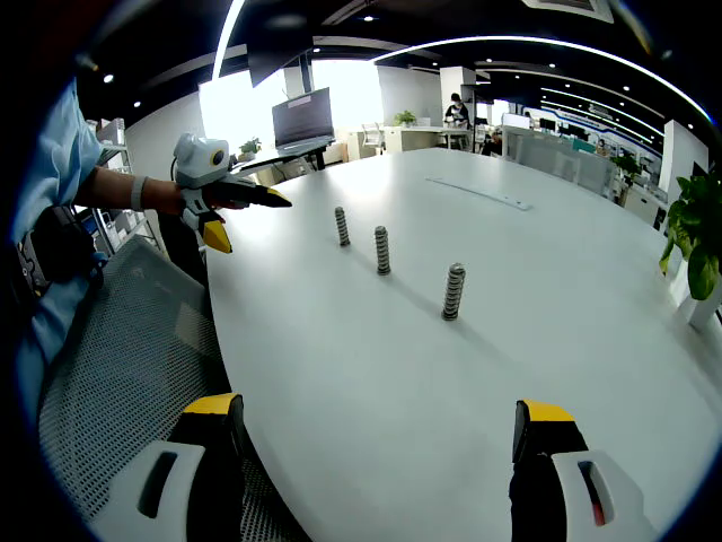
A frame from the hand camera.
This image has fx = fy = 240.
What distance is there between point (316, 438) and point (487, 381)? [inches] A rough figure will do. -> 5 in.
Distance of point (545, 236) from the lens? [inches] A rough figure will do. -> 13 in.
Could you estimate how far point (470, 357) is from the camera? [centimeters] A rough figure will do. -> 19 cm.
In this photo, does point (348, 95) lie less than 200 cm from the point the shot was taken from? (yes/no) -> No.
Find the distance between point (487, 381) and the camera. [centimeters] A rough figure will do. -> 16 cm.
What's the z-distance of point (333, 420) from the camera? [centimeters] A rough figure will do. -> 16 cm.
